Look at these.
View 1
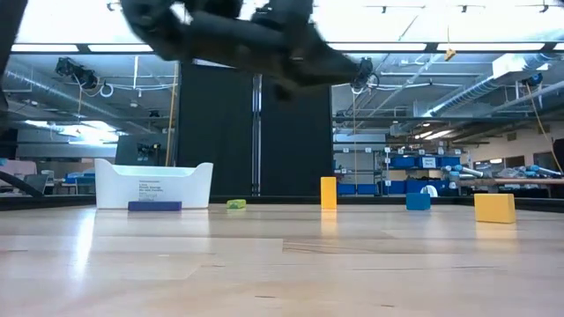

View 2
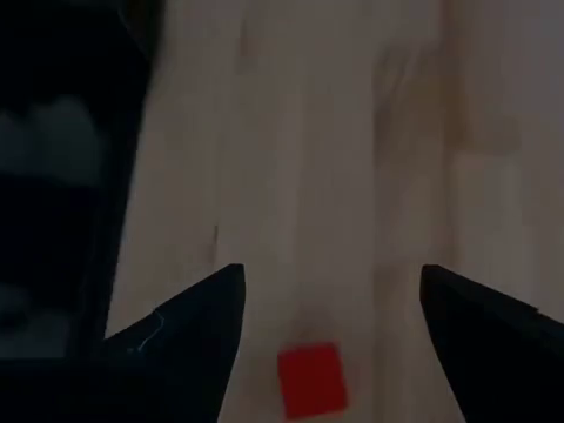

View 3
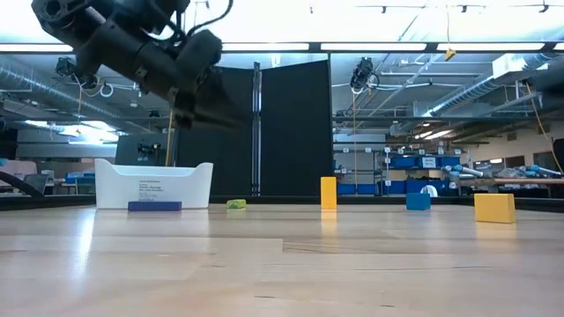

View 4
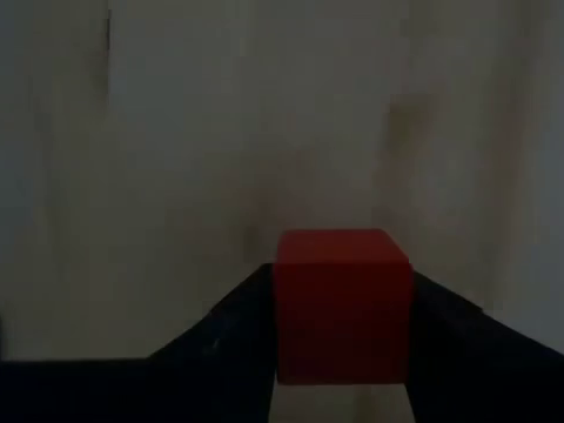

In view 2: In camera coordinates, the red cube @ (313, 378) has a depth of 209 millimetres.
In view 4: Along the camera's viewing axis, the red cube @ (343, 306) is 82 millimetres out.
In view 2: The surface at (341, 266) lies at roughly 225 millimetres from the camera.
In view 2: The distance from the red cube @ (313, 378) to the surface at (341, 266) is 64 millimetres.
